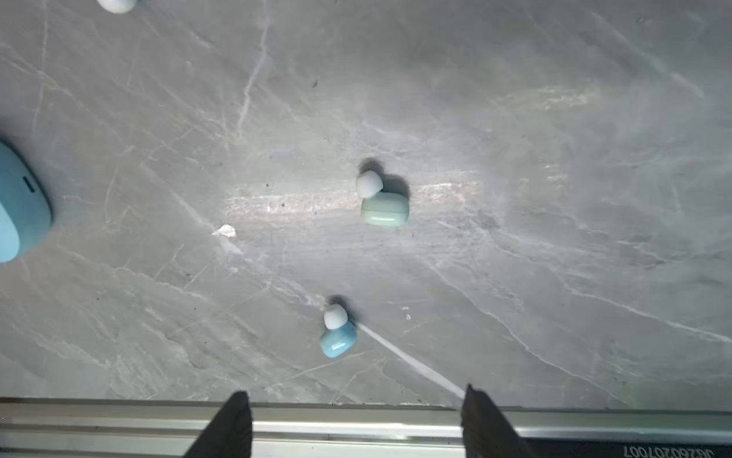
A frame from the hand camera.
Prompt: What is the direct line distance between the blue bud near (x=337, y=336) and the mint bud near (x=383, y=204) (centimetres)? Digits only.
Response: 7.9

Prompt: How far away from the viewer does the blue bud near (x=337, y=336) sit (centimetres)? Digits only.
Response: 21.2

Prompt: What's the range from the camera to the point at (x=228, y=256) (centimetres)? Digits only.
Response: 21.1

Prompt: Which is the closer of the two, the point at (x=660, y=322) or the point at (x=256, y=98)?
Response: point at (x=256, y=98)

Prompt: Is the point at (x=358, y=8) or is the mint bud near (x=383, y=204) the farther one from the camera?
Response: mint bud near (x=383, y=204)

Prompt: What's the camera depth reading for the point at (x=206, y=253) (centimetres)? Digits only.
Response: 21.2

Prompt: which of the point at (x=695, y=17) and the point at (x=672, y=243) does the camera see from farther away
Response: point at (x=672, y=243)

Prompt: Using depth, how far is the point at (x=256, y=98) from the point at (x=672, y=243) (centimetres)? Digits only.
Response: 19.2

